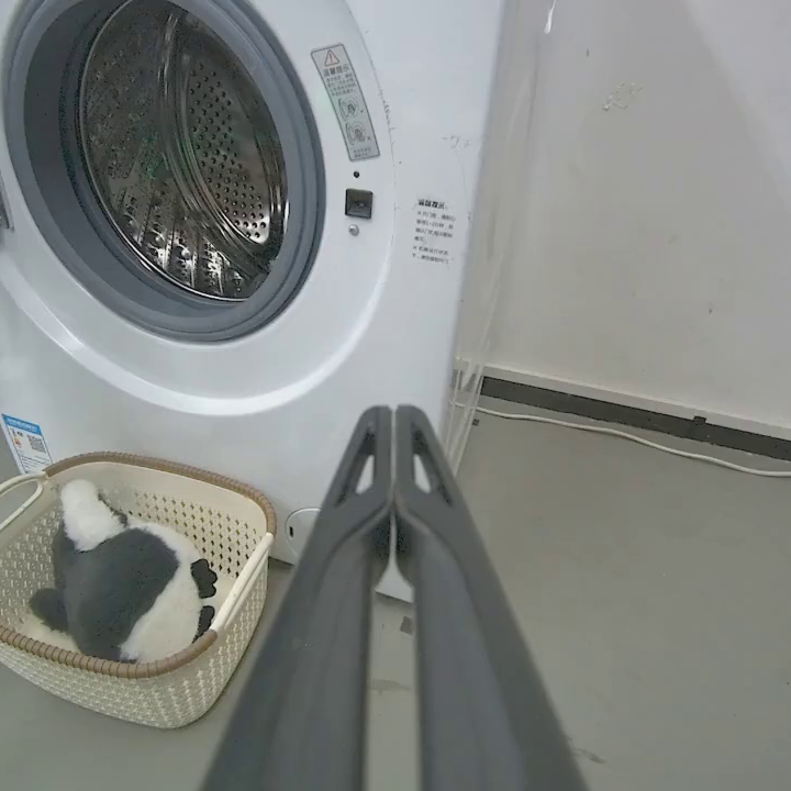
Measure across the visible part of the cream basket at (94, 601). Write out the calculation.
Real span ≈ 25.7 cm
Endpoints: (63, 697), (143, 458)
Span in pixels = √((143 - 63)² + (697 - 458)²) = 252 px
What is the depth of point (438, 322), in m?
0.44
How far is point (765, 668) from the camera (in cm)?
62.1
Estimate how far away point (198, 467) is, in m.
0.64
